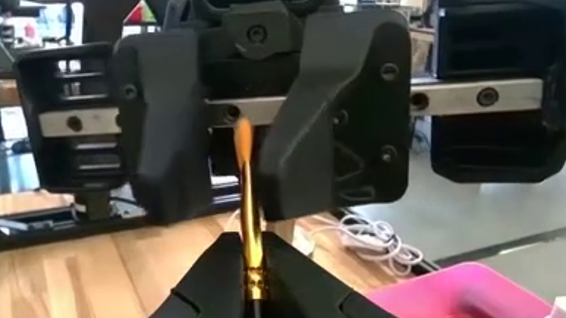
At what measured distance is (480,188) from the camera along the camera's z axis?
126.02 inches

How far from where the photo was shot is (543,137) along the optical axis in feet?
0.543

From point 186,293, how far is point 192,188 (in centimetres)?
5.8

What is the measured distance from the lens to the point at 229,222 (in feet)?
2.391

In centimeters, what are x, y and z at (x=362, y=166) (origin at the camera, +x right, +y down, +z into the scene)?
(2.4, 0.2, 15.0)

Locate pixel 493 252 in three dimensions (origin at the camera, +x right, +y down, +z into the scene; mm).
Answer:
(1008, 458, 2464)

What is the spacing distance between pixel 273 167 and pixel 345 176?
0.055 meters

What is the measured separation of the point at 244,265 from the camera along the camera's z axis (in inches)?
3.43

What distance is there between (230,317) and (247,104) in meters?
0.107

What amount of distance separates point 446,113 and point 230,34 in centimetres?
7.7

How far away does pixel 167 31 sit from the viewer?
0.497ft

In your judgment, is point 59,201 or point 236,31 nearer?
point 236,31

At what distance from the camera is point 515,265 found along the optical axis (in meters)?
2.365

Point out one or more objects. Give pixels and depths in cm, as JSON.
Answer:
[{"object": "paintbrush", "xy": [247, 232], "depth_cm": 10.0}]

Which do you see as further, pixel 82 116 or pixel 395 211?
pixel 395 211

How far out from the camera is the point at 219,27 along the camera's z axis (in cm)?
17.7

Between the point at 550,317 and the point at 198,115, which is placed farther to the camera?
the point at 550,317

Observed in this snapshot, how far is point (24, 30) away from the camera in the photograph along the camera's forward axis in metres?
1.810
